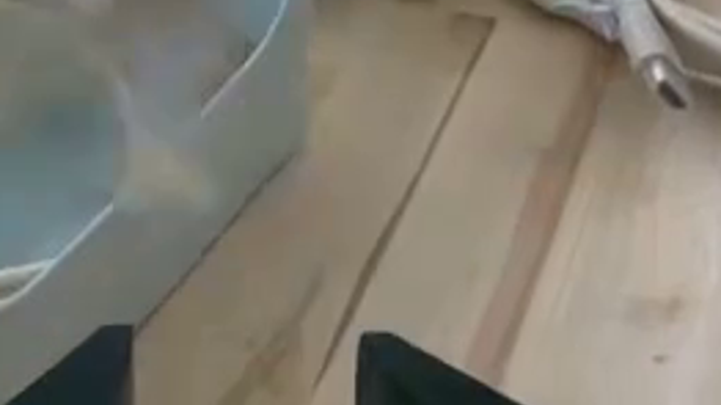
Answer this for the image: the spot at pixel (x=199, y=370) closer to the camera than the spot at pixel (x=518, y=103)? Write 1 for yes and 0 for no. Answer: 1
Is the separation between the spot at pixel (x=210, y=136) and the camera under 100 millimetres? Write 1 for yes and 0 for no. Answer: 0
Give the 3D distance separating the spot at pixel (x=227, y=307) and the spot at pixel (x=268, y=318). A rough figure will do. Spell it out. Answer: thirteen millimetres
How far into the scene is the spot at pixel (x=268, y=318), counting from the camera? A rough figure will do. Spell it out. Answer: two hundred sixty-one millimetres
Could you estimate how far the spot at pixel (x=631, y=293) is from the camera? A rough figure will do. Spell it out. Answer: two hundred sixty-eight millimetres
